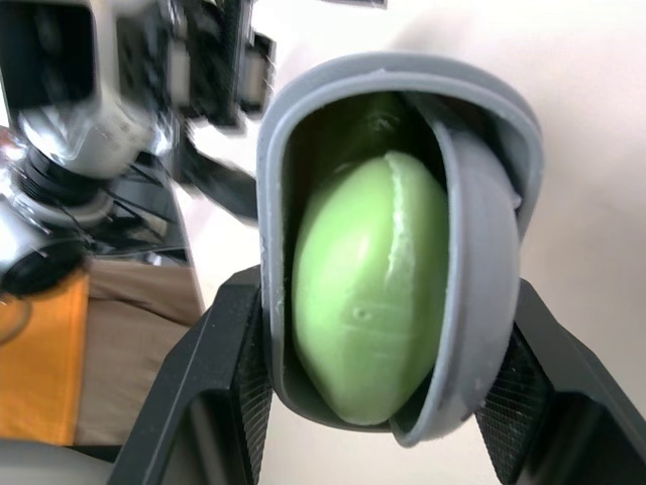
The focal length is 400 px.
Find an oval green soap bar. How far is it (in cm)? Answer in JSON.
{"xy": [367, 288], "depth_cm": 5.5}
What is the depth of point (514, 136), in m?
0.060
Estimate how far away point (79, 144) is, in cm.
18.6
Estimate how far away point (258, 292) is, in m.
0.071
